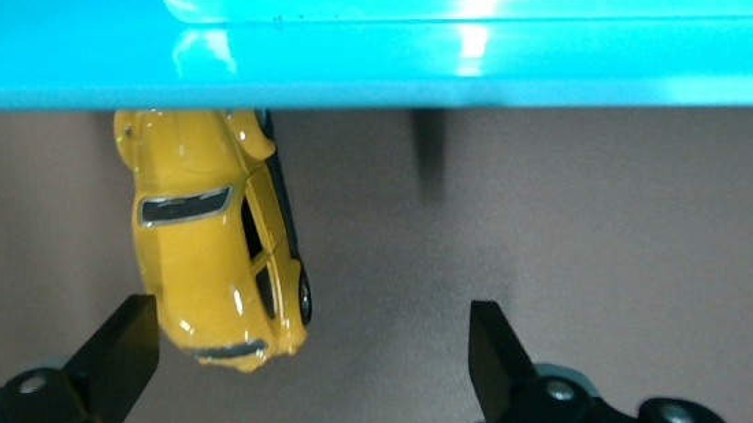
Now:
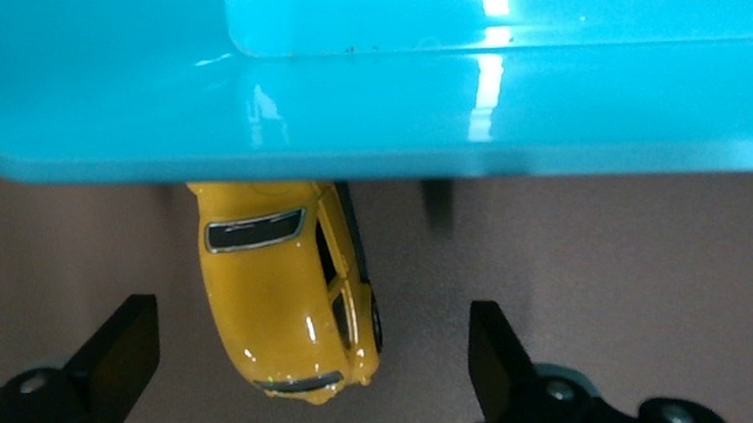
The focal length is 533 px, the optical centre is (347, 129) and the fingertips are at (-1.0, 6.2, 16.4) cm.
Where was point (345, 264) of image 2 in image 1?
[272, 240]
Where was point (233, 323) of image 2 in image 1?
[163, 293]
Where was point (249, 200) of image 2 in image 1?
[181, 178]
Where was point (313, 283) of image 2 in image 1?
[237, 257]
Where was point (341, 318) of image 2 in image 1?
[265, 290]
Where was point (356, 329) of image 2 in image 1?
[281, 300]
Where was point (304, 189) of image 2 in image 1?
[233, 169]
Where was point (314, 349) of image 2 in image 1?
[240, 319]
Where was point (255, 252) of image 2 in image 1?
[183, 226]
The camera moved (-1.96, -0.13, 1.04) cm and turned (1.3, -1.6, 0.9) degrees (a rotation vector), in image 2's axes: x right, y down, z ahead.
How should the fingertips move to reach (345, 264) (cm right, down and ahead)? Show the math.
Match in image 1: (272, 240)
Lens distortion: small
Corrected for the turn = (272, 240) rotated by (-1.3, 1.6, -0.9) degrees = (289, 253)
Shift in x = 289 − 345 = -56 px
Pixels from centre = 289 − 347 = -58 px
Depth = (focal length × move right − pixels from centre × move ahead) ÷ shift = (533 × (-1.96) − (-58) × 1.04) ÷ (-56) = (-1044.68 − (-60.32)) ÷ (-56) = -984.36 ÷ (-56) = 17.6 cm
Right of the camera = (x − centre x) × depth ÷ focal length = (345 − 347) × 17.6 ÷ 533 = -0.1 cm
Down from the camera = (y − centre y) × depth ÷ focal length = (264 − 129) × 17.6 ÷ 533 = 4.5 cm
From the fingertips = (right, down, depth) − fingertips = (-0.1, 4.5, 17.6) − (-1.0, 6.2, 16.4) = (0.9, -1.7, 1.2) cm
Would closing now pinch that exact spot? maybe
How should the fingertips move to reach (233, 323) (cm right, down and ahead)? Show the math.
Match in image 1: (163, 293)
Lens distortion: small
Corrected for the turn = (163, 293) rotated by (-1.3, 1.6, -0.9) degrees = (181, 308)
Shift in x = 181 − 233 = -52 px
Pixels from centre = 181 − 347 = -166 px
Depth = (focal length × move right − pixels from centre × move ahead) ÷ shift = (533 × (-1.96) − (-166) × 1.04) ÷ (-52) = (-1044.68 − (-172.64)) ÷ (-52) = -872.04 ÷ (-52) = 16.8 cm
Right of the camera = (x − centre x) × depth ÷ focal length = (233 − 347) × 16.8 ÷ 533 = -3.6 cm
Down from the camera = (y − centre y) × depth ÷ focal length = (323 − 129) × 16.8 ÷ 533 = 6.1 cm
From the fingertips = (right, down, depth) − fingertips = (-3.6, 6.1, 16.8) − (-1.0, 6.2, 16.4) = (-2.6, -0.1, 0.4) cm
Would closing now pinch that exact spot? maybe
